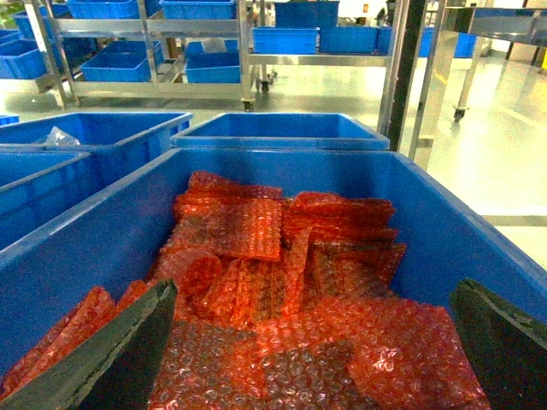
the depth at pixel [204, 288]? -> Depth: 32.1 centimeters.
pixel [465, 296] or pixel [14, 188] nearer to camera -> It's pixel [465, 296].
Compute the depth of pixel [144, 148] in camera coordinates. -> Roughly 66.6 centimeters.
